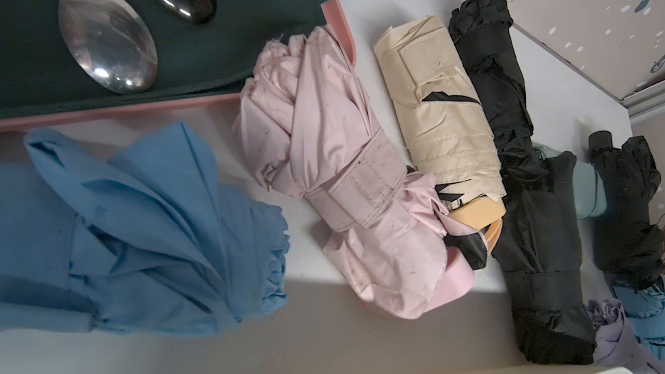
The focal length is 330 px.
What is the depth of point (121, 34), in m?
0.17
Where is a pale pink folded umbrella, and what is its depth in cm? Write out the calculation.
Pixel: (339, 180)
Opposite edges: (258, 57), (441, 305)
Apparent size = √((441 − 258)² + (305 − 57)²) = 308 px
True size ≈ 17.2 cm
Depth = focal length × true size / apparent size = 330 × 17.2 / 308 = 18.4 cm
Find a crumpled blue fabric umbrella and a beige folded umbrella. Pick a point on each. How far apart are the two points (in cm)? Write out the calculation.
Crumpled blue fabric umbrella: at (109, 235), depth ≈ 11.8 cm
Beige folded umbrella: at (441, 110), depth ≈ 25.4 cm
Gap in the image plane ≈ 17.6 cm
Depth gap = 25.4 − 11.8 = 13.6 cm
Distance = √(gap in the image plane² + depth gap²) = √(17.6² + 13.6²) = 22.2 cm
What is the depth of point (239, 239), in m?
0.14
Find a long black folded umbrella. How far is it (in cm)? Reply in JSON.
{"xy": [534, 225], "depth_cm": 28.6}
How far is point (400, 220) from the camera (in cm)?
19.2
